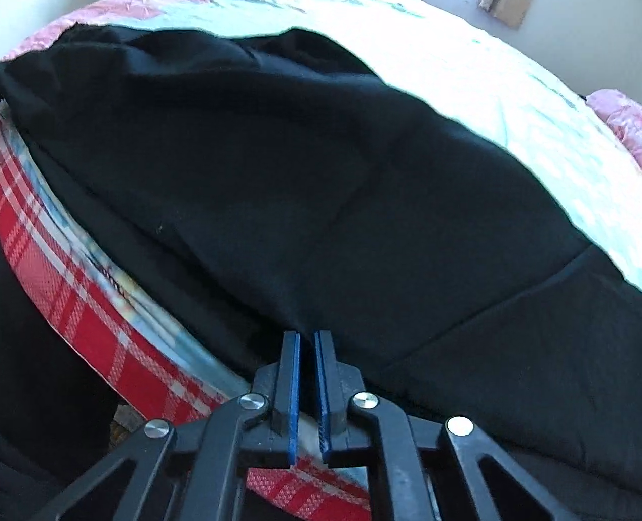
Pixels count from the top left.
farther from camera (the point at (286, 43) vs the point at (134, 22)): the point at (134, 22)
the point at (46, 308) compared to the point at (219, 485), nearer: the point at (219, 485)
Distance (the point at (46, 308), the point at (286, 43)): 0.259 m
